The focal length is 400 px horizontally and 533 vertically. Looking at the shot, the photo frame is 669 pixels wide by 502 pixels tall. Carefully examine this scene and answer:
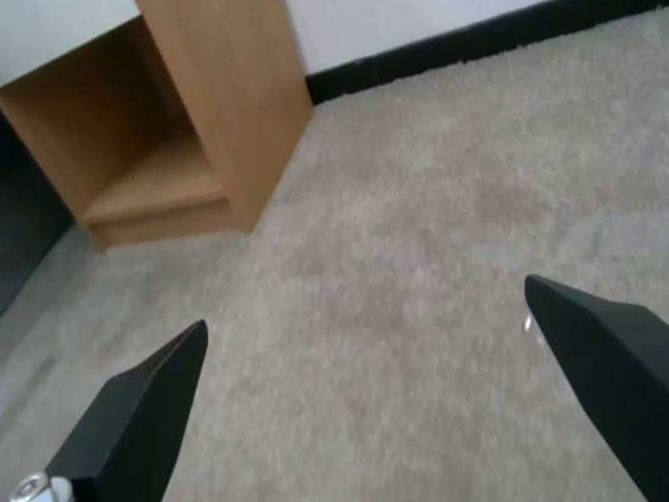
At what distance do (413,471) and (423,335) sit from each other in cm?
10.4

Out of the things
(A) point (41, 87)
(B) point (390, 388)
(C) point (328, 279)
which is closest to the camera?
(B) point (390, 388)

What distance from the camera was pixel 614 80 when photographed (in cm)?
50.9

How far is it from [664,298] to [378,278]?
0.26 metres

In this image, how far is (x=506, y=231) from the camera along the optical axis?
0.43 m

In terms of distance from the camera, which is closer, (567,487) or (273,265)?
(567,487)

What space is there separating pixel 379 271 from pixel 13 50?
1.908ft

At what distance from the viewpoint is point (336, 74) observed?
0.78 meters

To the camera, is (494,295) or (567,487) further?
(494,295)

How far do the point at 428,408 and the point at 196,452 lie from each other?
9.37 inches

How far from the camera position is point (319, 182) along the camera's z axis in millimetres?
634

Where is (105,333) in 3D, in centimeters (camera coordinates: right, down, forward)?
(-34.6, 9.3, 60.9)

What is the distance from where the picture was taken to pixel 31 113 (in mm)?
686

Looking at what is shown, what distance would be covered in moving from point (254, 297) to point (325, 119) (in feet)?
1.12

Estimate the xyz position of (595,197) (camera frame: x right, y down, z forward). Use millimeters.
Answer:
(272, -42, 410)

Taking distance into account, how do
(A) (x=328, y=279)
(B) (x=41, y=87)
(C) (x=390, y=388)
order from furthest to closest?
1. (B) (x=41, y=87)
2. (A) (x=328, y=279)
3. (C) (x=390, y=388)

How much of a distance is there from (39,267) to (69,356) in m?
0.36

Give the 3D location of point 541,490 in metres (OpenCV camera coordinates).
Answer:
(0.144, 0.125, 0.277)

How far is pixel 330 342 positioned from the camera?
432 millimetres

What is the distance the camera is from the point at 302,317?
470 mm

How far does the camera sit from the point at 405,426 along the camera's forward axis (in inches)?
13.56

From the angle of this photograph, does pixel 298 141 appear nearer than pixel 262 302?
No

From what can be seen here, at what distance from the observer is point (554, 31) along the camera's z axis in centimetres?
62.0
